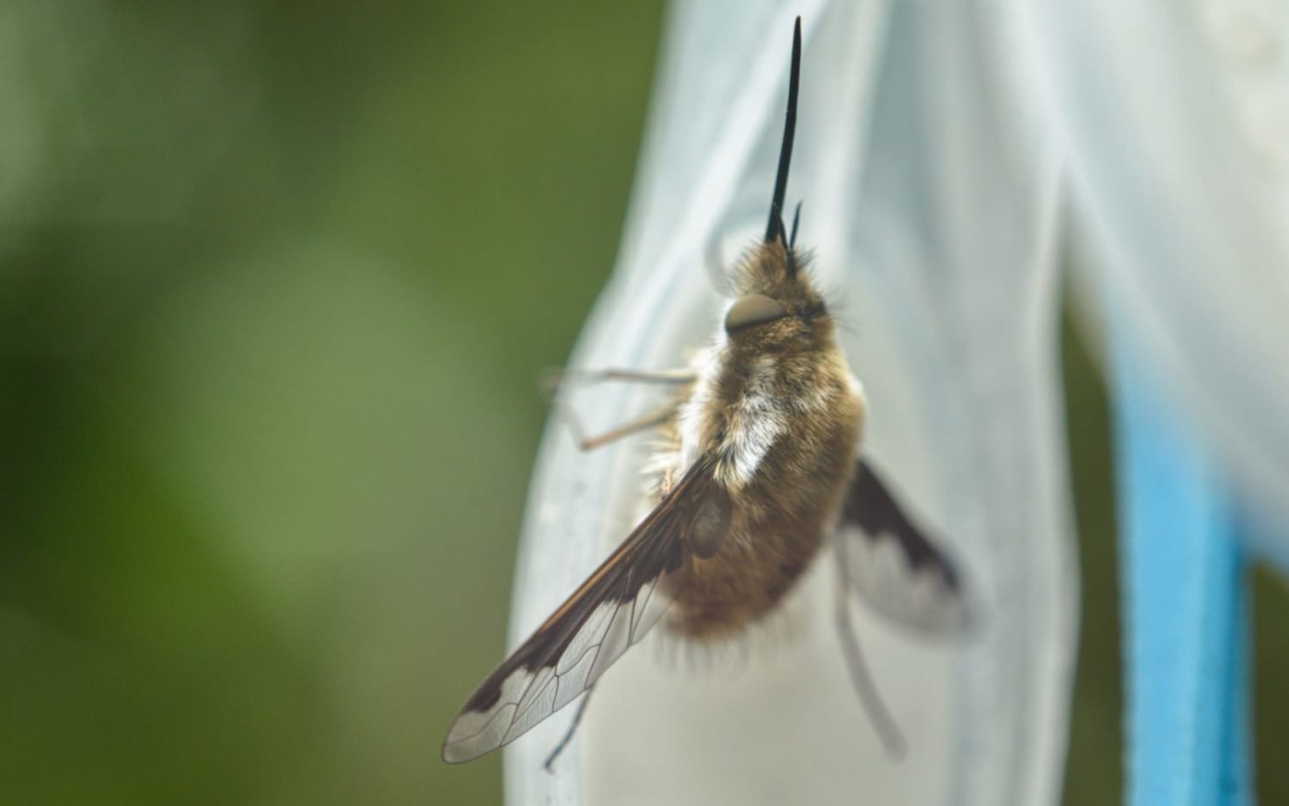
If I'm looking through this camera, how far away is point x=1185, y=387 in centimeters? I'd estimate 4.9 cm.
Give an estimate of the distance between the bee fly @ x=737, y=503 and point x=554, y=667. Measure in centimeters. Roughly 0.8 cm in a straight line.
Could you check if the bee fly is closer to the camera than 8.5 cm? Yes
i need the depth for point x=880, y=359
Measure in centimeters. It's about 5.1 cm away.
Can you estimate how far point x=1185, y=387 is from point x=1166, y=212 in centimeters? Roughly 0.5 cm in a straight line.
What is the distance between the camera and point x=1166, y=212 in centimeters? Roughly 4.7 cm from the viewpoint.
